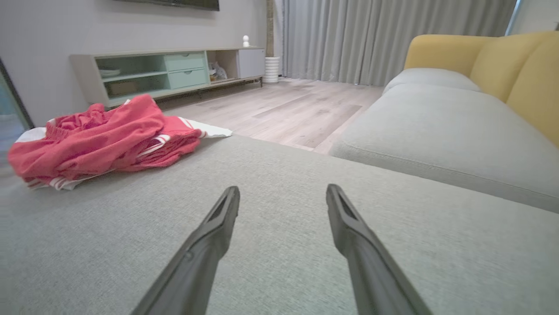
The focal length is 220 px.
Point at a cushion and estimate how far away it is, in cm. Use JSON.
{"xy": [441, 134], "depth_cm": 52.9}
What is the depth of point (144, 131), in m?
0.336
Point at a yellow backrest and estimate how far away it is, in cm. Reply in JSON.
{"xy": [503, 55], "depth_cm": 123.9}
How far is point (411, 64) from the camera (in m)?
2.258
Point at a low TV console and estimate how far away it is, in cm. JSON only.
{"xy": [162, 73], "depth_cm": 185.0}
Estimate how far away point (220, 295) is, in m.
0.173
